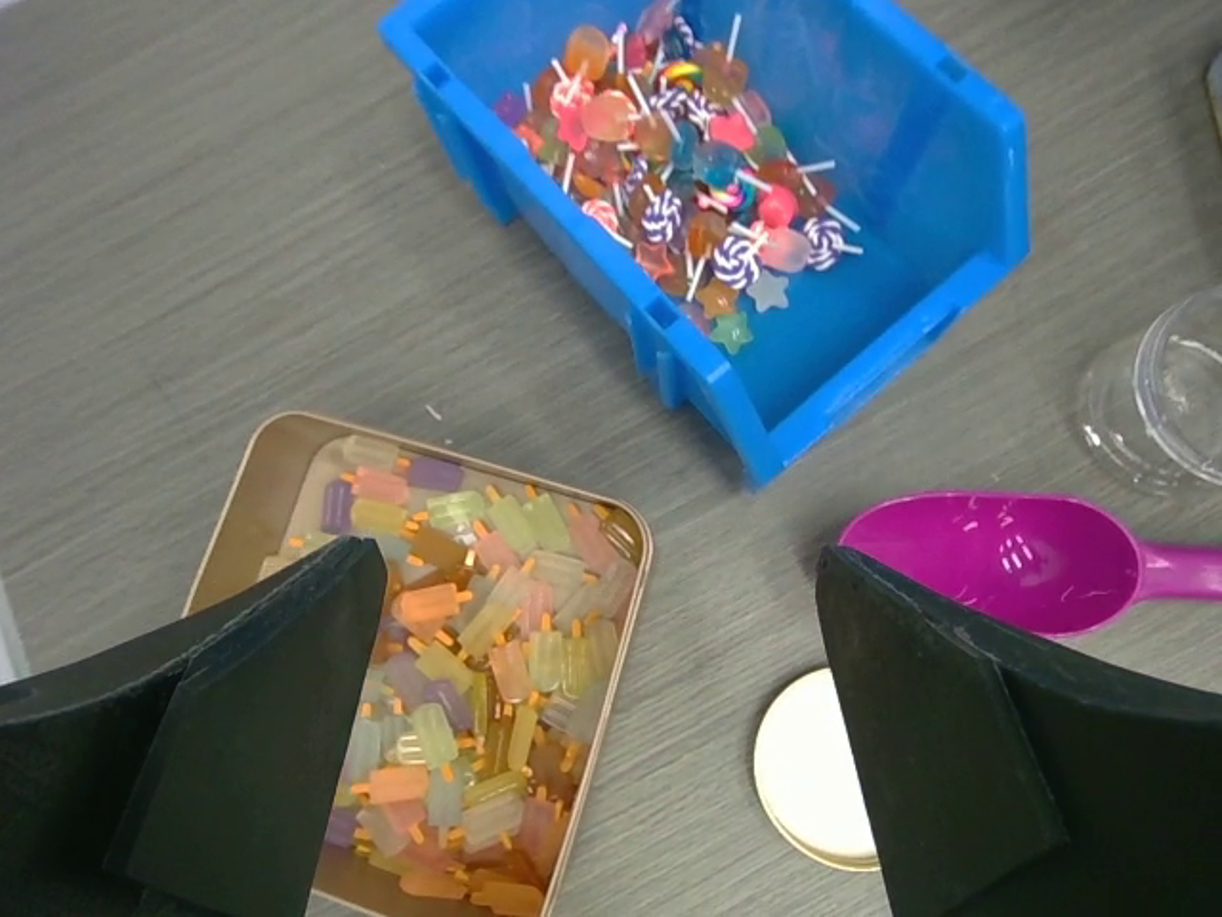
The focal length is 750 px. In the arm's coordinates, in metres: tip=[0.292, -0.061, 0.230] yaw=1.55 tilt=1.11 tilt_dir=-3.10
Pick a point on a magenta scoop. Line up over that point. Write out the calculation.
Magenta scoop: at (1051, 564)
Where the gripper would land: (646, 597)
Offset right in the picture ≈ 0.175 m
Offset up in the picture ≈ 0.015 m
Picture right, in the arm's axes = (cos(yaw), sin(yaw)) = (cos(1.55), sin(1.55)) = (0.021, 1.000)
Picture up, in the arm's axes = (-sin(yaw), cos(yaw)) = (-1.000, 0.021)
Move = offset right × picture right + offset up × picture up = 0.175 × (0.021, 1.000) + 0.015 × (-1.000, 0.021) = (-0.011, 0.175) m
Goal = tip + move = (0.292, -0.061) + (-0.011, 0.175) = (0.281, 0.114) m
Distance to move = √((-0.011)² + 0.175²) = 0.175 m
Lined up already (within 0.02 m)? 0.175 ≥ 0.02, so no
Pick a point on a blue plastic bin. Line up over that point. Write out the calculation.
Blue plastic bin: at (863, 90)
Where the gripper would land: (646, 597)
Offset right in the picture ≈ 0.096 m
Offset up in the picture ≈ 0.206 m
Picture right, in the arm's axes = (cos(yaw), sin(yaw)) = (cos(1.55), sin(1.55)) = (0.021, 1.000)
Picture up, in the arm's axes = (-sin(yaw), cos(yaw)) = (-1.000, 0.021)
Move = offset right × picture right + offset up × picture up = 0.096 × (0.021, 1.000) + 0.206 × (-1.000, 0.021) = (-0.204, 0.100) m
Goal = tip + move = (0.292, -0.061) + (-0.204, 0.100) = (0.088, 0.039) m
Distance to move = √((-0.204)² + 0.100²) = 0.227 m
Lined up already (within 0.02 m)? 0.227 ≥ 0.02, so no
